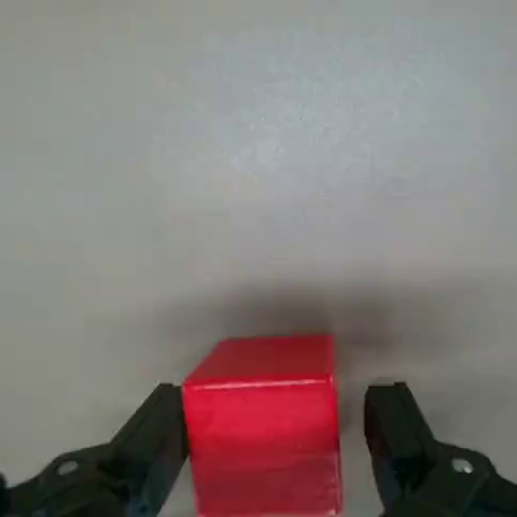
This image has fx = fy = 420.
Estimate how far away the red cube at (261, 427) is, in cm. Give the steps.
Actual span ≈ 4.5 cm
Endpoints: (188, 430), (338, 424)
Span in pixels = √((338 − 188)² + (430 − 424)²) = 150 px
Depth = focal length × actual span / span in pixels = 420 × 4.5 / 150 = 12.6 cm
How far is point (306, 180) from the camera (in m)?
0.172
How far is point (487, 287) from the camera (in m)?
0.172
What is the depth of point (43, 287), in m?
0.180
